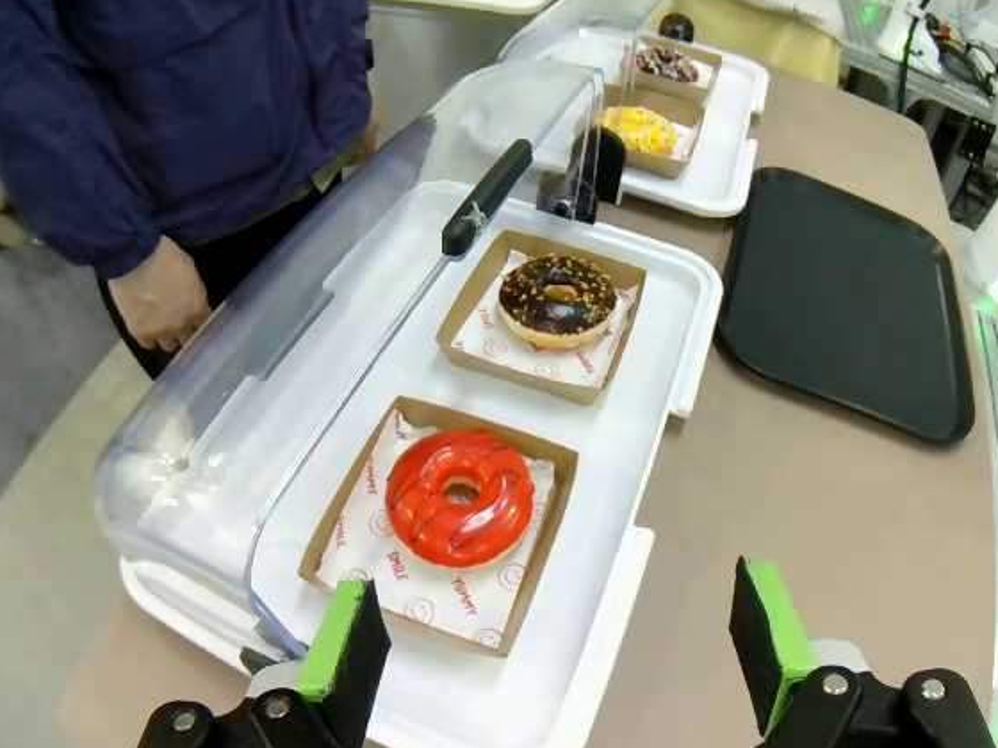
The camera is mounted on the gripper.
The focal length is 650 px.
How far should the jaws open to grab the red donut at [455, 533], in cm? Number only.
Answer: 8.9
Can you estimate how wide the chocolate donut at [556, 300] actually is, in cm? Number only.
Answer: 9.2
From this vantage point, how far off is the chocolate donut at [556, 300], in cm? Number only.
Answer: 50.3
